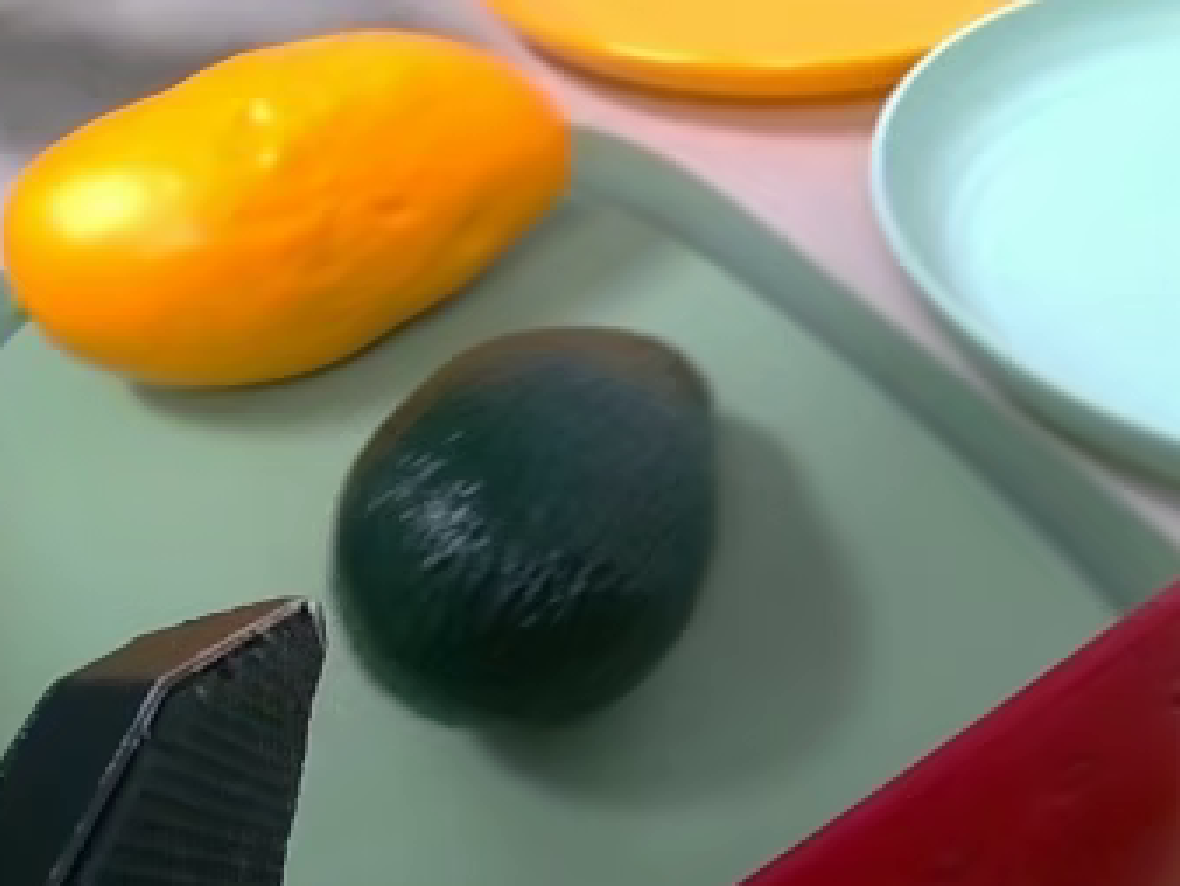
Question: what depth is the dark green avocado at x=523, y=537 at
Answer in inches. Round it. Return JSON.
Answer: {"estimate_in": 8}

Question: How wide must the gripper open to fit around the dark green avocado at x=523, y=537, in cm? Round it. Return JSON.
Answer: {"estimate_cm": 6}

